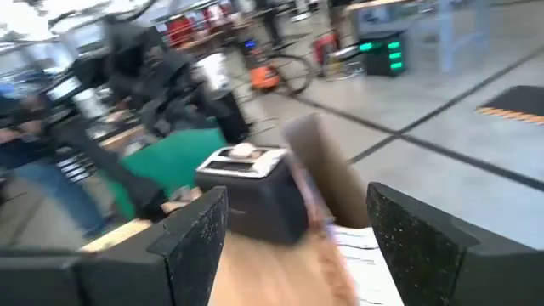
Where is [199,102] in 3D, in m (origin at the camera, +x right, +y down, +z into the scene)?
(-0.138, -0.096, 0.525)

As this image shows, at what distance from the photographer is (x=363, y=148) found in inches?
90.20

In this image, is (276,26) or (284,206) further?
(276,26)

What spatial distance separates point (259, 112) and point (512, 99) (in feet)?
8.24

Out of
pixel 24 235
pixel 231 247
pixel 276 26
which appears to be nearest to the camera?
pixel 231 247

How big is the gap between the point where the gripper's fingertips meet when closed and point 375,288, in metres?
0.15

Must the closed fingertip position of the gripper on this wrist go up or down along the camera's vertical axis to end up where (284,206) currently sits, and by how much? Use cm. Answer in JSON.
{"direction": "down", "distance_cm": 8.4}

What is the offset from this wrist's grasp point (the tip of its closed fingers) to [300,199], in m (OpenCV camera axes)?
(0.048, 0.075, 0.441)

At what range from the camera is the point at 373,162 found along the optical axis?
209.6 centimetres

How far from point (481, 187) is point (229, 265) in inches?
64.52

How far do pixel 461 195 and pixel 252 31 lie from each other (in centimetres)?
374.0

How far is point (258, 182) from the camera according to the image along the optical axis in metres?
0.51

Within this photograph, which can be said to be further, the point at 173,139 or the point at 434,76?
the point at 434,76

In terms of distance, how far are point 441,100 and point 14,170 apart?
3297 millimetres

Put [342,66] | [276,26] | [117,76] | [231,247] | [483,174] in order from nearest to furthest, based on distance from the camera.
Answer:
[117,76] < [231,247] < [483,174] < [342,66] < [276,26]

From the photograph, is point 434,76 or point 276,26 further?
point 276,26

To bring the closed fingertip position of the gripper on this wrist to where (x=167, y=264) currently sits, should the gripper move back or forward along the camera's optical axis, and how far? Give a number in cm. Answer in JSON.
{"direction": "back", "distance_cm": 5.3}

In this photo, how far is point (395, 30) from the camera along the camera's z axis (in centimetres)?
307.4

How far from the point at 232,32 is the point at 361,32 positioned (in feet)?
6.39

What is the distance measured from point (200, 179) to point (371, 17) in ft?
11.16

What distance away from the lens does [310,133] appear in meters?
0.36

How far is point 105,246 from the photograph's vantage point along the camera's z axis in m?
0.80

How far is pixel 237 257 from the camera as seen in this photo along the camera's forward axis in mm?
604

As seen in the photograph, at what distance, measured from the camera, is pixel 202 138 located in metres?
1.91

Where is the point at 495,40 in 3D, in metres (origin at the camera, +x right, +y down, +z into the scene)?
(2.546, -1.277, 3.092)

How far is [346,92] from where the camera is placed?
10.866 ft

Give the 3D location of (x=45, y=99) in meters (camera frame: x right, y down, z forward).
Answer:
(-0.486, -0.113, 0.585)
